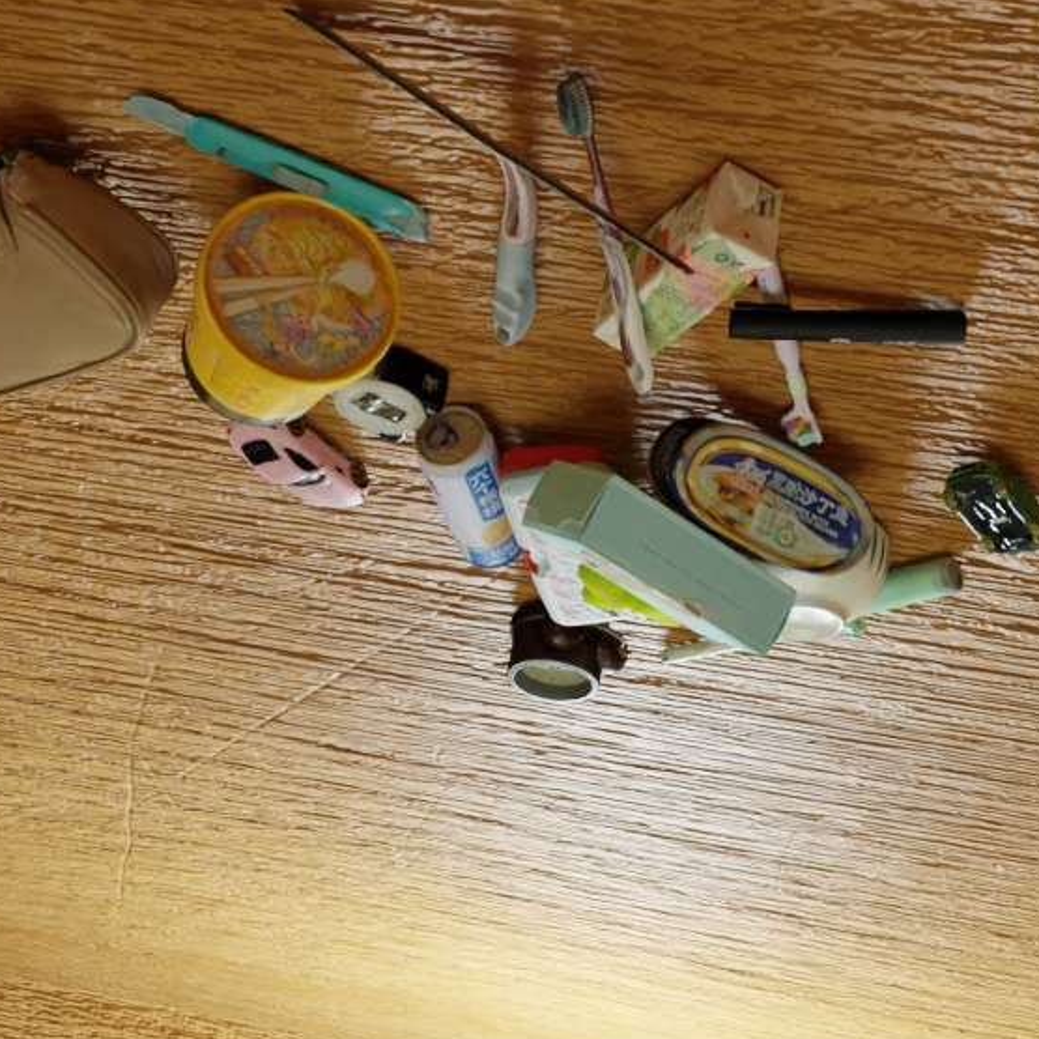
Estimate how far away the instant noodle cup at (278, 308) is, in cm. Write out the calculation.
Endpoints: (287, 191), (287, 422)
Physical size ≈ 13.6 cm
Size in pixels = 422 - 191 = 231 px
Focal length ≈ 1710 px
Depth = focal length * physical size / size in pixels = 1710 * 13.6 / 231 = 100.7 cm
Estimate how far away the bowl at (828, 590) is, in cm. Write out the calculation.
Endpoints: (764, 570), (883, 528)
Physical size ≈ 8.7 cm
Size in pixels = sqrt((883 - 764)^2 + (570 - 528)^2) = 126 px
Depth = focal length * physical size / size in pixels = 1710 * 8.7 / 126 = 118.1 cm
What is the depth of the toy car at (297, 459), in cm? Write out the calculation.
Endpoints: (231, 424), (365, 498)
Physical size ≈ 10.9 cm
Size in pixels = sqrt((365 - 231)^2 + (498 - 424)^2) = 153 px
Depth = focal length * physical size / size in pixels = 1710 * 10.9 / 153 = 121.8 cm
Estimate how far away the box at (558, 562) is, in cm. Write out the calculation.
Endpoints: (547, 446), (580, 626)
Physical size ≈ 12.8 cm
Size in pixels = sqrt((580 - 547)^2 + (626 - 446)^2) = 183 px
Depth = focal length * physical size / size in pixels = 1710 * 12.8 / 183 = 119.6 cm
